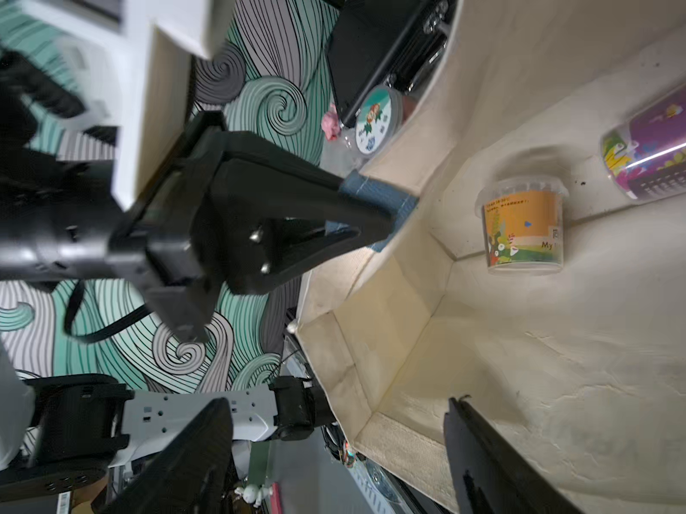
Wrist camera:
Q1. By what amount is point [432, 273] deeper than point [638, 36]?
A1. How much farther point [432, 273] is than point [638, 36] from the camera: 11.6 centimetres.

Q2. Point [613, 265]: less than 11 centimetres from camera? (yes/no)
A2. No

Q3. Hey, which is nearer the camera, point [68, 339] or point [145, 89]?
A3. Point [68, 339] and point [145, 89] differ in depth, and the closer of them is point [145, 89].

Q4. Could you check if point [597, 204] is closer to the camera than 10 centimetres? (yes/no)
A4. No

